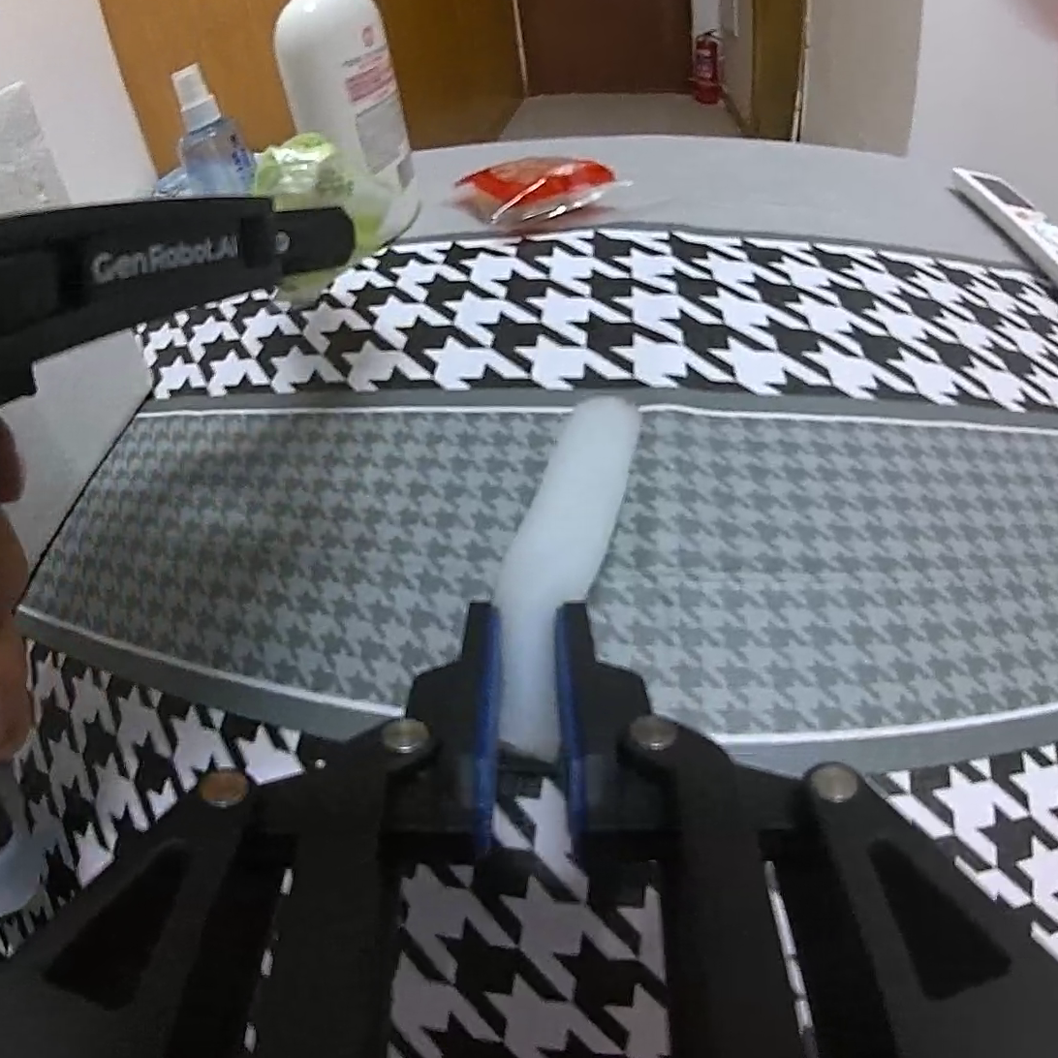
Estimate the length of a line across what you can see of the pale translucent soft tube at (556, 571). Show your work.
Actual size ≈ 2.2 cm
Endpoints: (504, 558), (593, 581)
Apparent size = √((593 − 504)² + (581 − 558)²) = 92 px
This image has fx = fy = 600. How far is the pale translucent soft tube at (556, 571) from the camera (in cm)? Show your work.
Distance = focal length × actual size / apparent size = 600 × 2.2 / 92 = 14.3 cm
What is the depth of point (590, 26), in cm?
284.1
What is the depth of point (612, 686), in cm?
9.0
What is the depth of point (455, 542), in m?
0.165
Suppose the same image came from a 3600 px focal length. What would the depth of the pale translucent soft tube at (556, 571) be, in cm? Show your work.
Distance = focal length × actual size / apparent size = 3600 × 2.2 / 92 = 86.1 cm
